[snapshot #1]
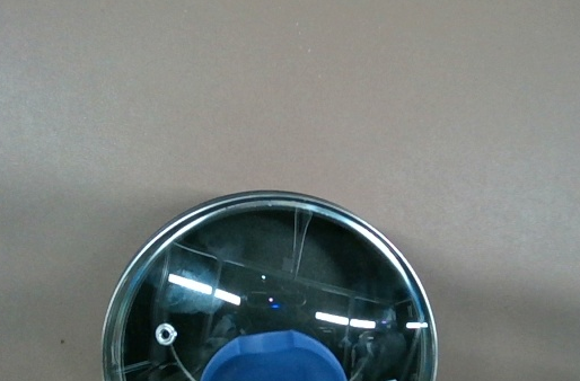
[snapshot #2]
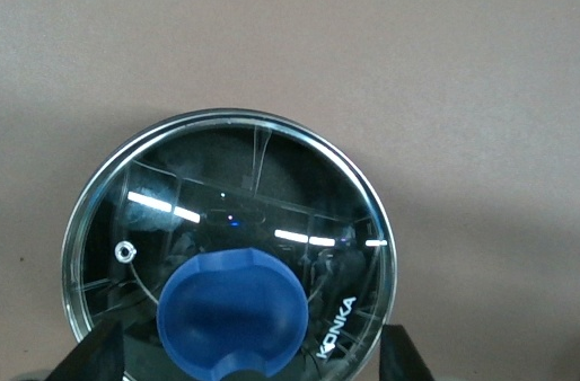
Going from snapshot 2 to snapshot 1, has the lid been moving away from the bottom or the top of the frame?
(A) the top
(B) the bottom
A
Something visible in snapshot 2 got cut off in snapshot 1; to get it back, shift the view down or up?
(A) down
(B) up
A
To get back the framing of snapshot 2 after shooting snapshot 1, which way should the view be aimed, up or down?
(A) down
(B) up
A
